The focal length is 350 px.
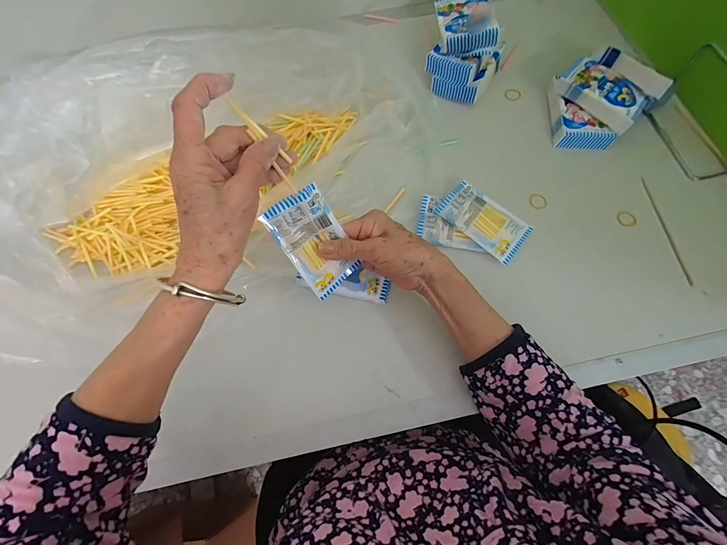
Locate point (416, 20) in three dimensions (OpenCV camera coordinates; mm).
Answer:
(83, -396, 547)

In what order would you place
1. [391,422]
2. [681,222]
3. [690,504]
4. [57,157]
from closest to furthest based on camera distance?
[690,504]
[391,422]
[57,157]
[681,222]

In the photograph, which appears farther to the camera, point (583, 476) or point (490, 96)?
point (490, 96)

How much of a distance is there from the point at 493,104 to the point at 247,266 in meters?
0.41

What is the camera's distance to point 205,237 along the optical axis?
23.7 cm

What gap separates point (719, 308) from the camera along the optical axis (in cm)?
39.4

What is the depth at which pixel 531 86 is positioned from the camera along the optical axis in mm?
503

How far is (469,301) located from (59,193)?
50.1 cm

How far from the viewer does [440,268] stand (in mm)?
335

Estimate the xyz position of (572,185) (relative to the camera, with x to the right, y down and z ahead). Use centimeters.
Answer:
(27.7, -11.6, 46.0)

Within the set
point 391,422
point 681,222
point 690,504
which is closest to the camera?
point 690,504

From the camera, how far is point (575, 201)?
46.5 centimetres

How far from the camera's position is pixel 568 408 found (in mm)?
299

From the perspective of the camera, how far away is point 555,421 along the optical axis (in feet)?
0.98

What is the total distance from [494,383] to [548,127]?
36.6 centimetres

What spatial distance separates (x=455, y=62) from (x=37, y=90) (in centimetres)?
50.8

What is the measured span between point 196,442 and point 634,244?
1.762 ft

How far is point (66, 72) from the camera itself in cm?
38.7

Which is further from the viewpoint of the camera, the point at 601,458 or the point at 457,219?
the point at 457,219

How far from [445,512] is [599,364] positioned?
0.721 feet

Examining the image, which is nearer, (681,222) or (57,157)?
(57,157)

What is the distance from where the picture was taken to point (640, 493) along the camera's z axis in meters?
0.24

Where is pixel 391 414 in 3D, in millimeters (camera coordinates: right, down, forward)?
(28, 144, 353)
